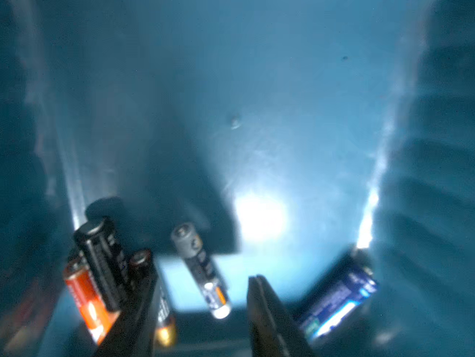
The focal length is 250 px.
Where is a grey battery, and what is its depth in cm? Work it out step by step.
Position in the image: (203, 266)
Endpoints: (178, 225), (227, 315)
Span in pixels = √((227 − 178)² + (315 − 225)²) = 102 px
Actual span ≈ 4.5 cm
Depth = focal length × actual span ÷ span in pixels = 250 × 4.5 ÷ 102 = 11.0 cm
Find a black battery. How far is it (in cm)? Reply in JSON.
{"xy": [101, 263], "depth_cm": 9.0}
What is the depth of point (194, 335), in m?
0.116
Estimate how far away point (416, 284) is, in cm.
9.6
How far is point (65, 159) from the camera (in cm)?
8.7
